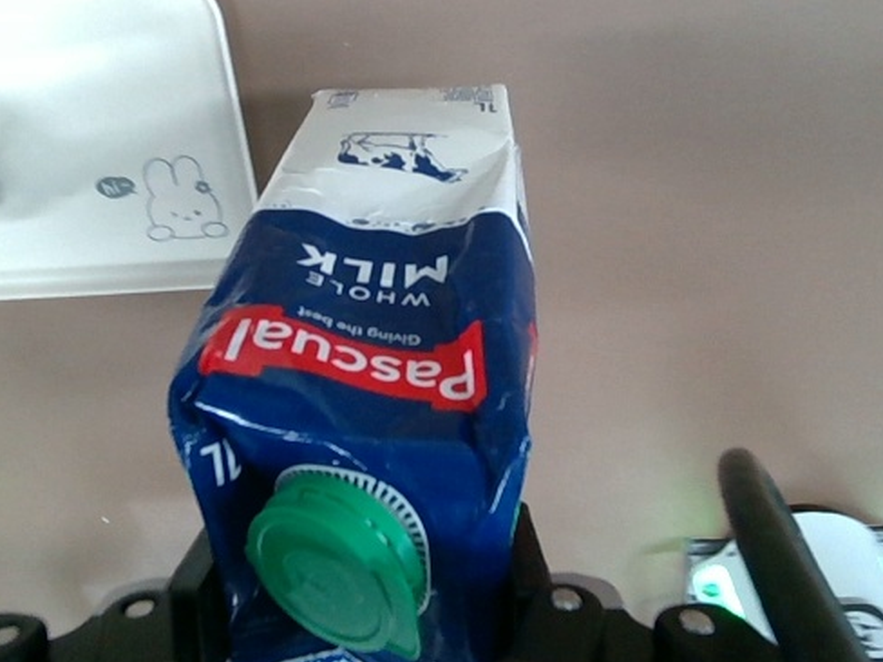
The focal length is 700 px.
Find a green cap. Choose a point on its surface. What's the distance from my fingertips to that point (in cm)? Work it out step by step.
Where the fingertips would meet: pixel (370, 532), depth ≈ 16.4 cm
Green cap: pixel (333, 556), depth ≈ 11.1 cm
Ahead = object depth - fingertip depth = 11.1 - 16.4 = -5.3 cm
Right of the fingertips ≈ -0.2 cm
Down from the fingertips ≈ -1.6 cm
Distance = √(ahead² + right² + down²) = √((-5.3)² + (-0.2)² + (-1.6)²) = 5.5 cm
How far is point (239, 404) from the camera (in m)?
0.119
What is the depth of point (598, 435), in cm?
58.9
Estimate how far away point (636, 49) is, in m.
0.437
